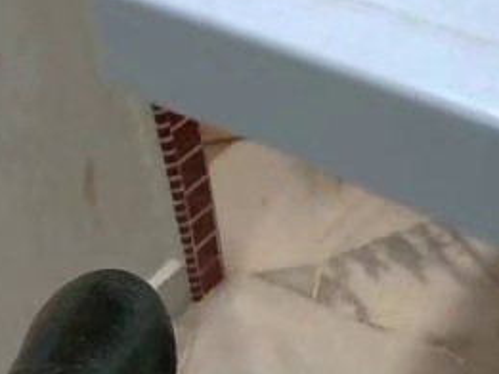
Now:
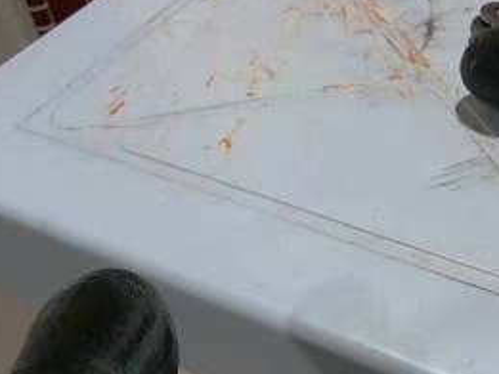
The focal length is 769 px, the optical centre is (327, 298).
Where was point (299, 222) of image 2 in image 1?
[420, 29]
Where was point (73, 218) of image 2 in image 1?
[231, 14]
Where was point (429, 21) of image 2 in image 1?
out of view
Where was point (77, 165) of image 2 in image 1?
out of view
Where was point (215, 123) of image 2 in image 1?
out of view
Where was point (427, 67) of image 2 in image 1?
out of view
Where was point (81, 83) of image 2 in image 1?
out of view
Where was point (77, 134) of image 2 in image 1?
out of view
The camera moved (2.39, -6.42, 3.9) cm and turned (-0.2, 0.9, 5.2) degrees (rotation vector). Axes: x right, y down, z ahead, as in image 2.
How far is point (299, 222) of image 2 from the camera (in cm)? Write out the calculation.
Match in image 1: (420, 29)
Lens distortion: small
Without the rotation = (420, 29) rotated by (0.2, -0.9, -5.2) degrees = (383, 20)
Parallax in y = 20 - 222 = -202 px
Pixels from centre = 20 - 298 = -278 px
Depth = (focal length * move down - pixels from centre * move ahead) / parallax = (769 * (-6.42) - (-278) * 3.9) / (-202) = (-4936.98 - (-1084.2)) / (-202) = -3852.78 / (-202) = 19.1 cm
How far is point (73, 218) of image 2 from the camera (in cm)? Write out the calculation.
Match in image 1: (231, 14)
Lens distortion: small
Without the rotation = (231, 14) rotated by (0.2, -0.9, -5.2) degrees = (193, 21)
Parallax in y = 21 - 218 = -197 px
Pixels from centre = 21 - 298 = -277 px
Depth = (focal length * move down - pixels from centre * move ahead) / parallax = (769 * (-6.42) - (-277) * 3.9) / (-197) = (-4936.98 - (-1080.3)) / (-197) = -3856.68 / (-197) = 19.6 cm
